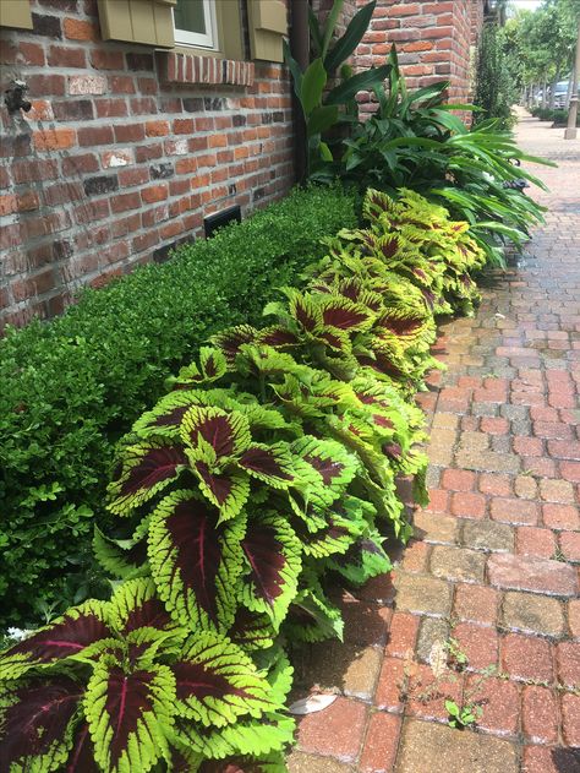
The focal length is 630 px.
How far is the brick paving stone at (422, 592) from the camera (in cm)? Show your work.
Edges: (395, 595), (450, 595)
Actual size ≈ 18.0 cm
Apparent size = 450 - 395 = 55 px
Distance = focal length · actual size / apparent size = 630 · 18.0 / 55 = 206.2 cm
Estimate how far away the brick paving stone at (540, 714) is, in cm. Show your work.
Edges: (540, 686), (540, 743)
Actual size ≈ 14.9 cm
Apparent size = 743 - 686 = 57 px
Distance = focal length · actual size / apparent size = 630 · 14.9 / 57 = 164.7 cm
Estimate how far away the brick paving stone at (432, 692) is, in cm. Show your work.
Edges: (404, 688), (462, 702)
Actual size ≈ 16.1 cm
Apparent size = √((462 - 404)² + (702 - 688)²) = 60 px
Distance = focal length · actual size / apparent size = 630 · 16.1 / 60 = 169.1 cm
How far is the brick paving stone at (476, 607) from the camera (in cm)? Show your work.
Edges: (454, 604), (498, 604)
Actual size ≈ 14.0 cm
Apparent size = 498 - 454 = 44 px
Distance = focal length · actual size / apparent size = 630 · 14.0 / 44 = 200.5 cm
